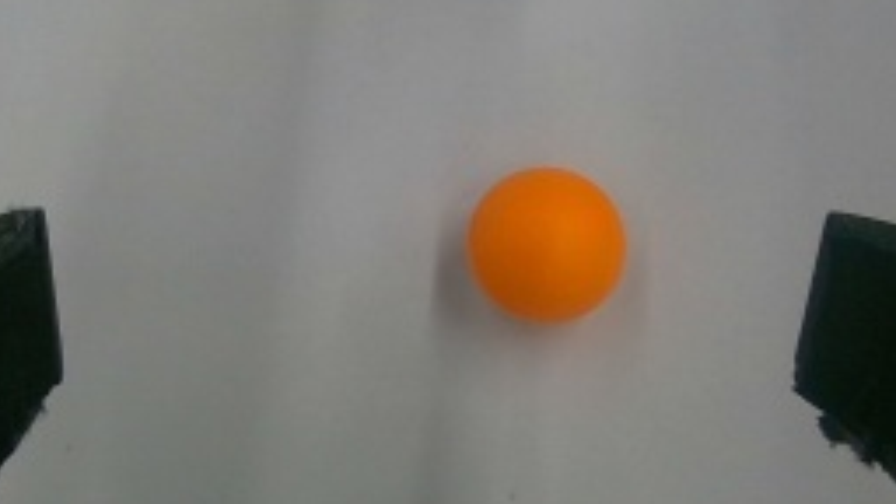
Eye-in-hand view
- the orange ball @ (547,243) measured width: 3.9 cm
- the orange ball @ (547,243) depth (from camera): 18.6 cm
